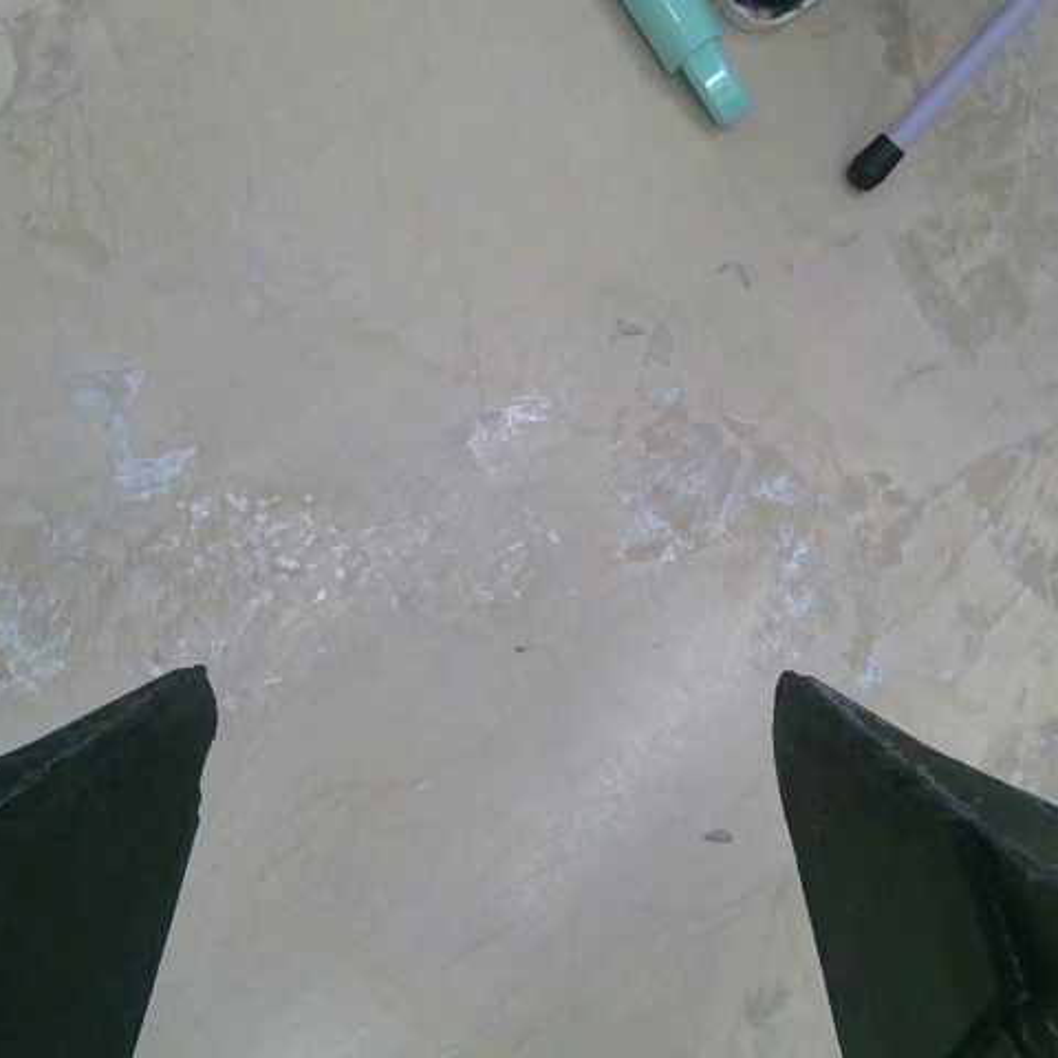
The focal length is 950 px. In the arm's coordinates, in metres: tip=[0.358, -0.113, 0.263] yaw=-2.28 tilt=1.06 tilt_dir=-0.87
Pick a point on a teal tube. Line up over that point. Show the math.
Teal tube: at (682, 54)
Spot straight below the gripper: (343, 709)
Gap right in the image ≈ 0.144 m
Gap up in the image ≈ 0.312 m
Image right, in the arm's axes = (cos(yaw), sin(yaw)) = (cos(-2.28), sin(-2.28)) = (-0.651, -0.759)
Image up, in the arm's axes = (-sin(yaw), cos(yaw)) = (0.759, -0.651)
Move = gap right × image right + gap up × image up = 0.144 × (-0.651, -0.759) + 0.312 × (0.759, -0.651) = (0.143, -0.312) m
New position = tip + move = (0.358, -0.113) + (0.143, -0.312) = (0.501, -0.425) m
Length of the move = √(0.143² + (-0.312)²) = 0.343 m
Already lined up (within 0.02 m)? 0.343 ≥ 0.02, so no
